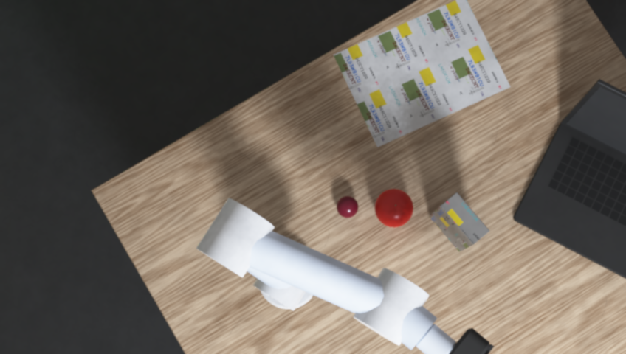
Estimate the distance between the camera and the box near x=459, y=223. Measure in meters.
Answer:
1.74 metres
Find the distance between the box near x=459, y=223 and the ball near x=347, y=206. Measure in meters.
Answer:
0.24 metres
I need to know if the ball near x=347, y=206 is closer than 3.2 metres to the camera. Return a boolean.
Answer:
True
Which of the two, the spot at x=348, y=32 or the spot at x=583, y=172, is further from the camera?
Answer:
The spot at x=348, y=32
